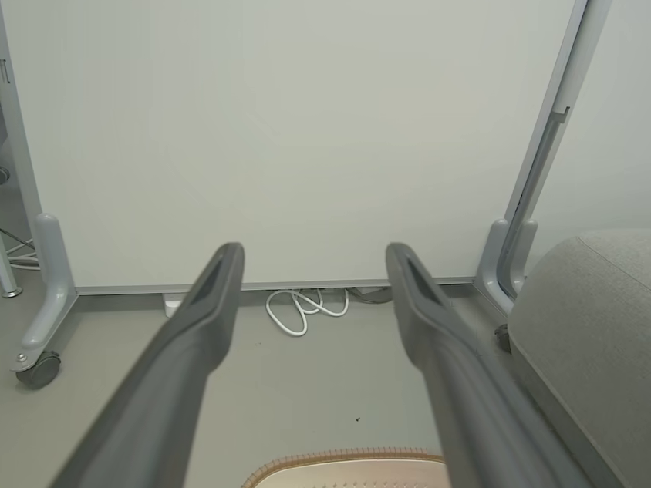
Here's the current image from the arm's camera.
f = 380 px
Taking depth into account, the surface at x=220, y=61 and the surface at x=333, y=349 are 23.4 in apart.
The distance from the camera to the surface at x=28, y=234 is 43.3 in.
The picture puts the surface at x=388, y=211 at a depth of 32.0 in.
In this photo, of the surface at x=578, y=108 and the surface at x=220, y=61, the one closer to the camera is the surface at x=220, y=61.
Measured point to point, the surface at x=256, y=65 and the surface at x=28, y=234 are 37.2 in apart.
Of the surface at x=256, y=65 and the surface at x=473, y=190, the one sitting further away is the surface at x=473, y=190.
